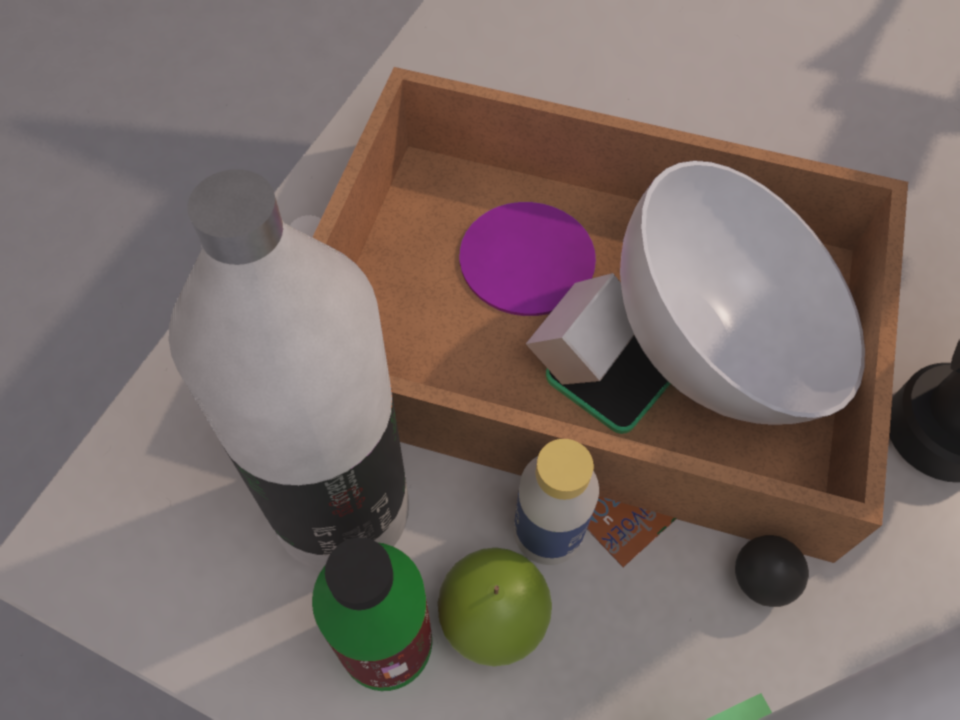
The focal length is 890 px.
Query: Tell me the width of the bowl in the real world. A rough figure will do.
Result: The width of the bowl is 177 millimeters.
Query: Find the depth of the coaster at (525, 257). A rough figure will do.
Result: By my estimate, the coaster at (525, 257) is 669 millimeters from the camera.
